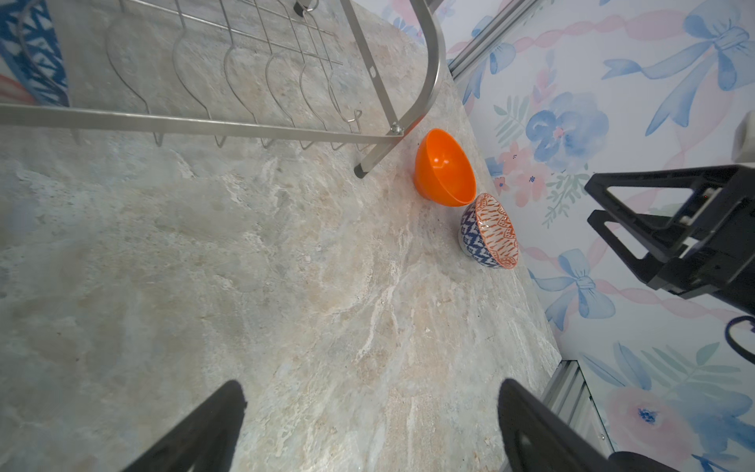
Q1. Lateral offset direction of the red-orange patterned bowl located at x=492, y=231 relative to the TCP: left or right? Use a full sentence.
A1. To line up with the red-orange patterned bowl located at x=492, y=231, the gripper must shift right.

Q2. Estimate how much forward motion is left before the fingertips come level with the red-orange patterned bowl located at x=492, y=231. No need to be exact. Use a full sentence.
A2. The gripper's remaining advance to be level with the red-orange patterned bowl located at x=492, y=231 is 36 cm.

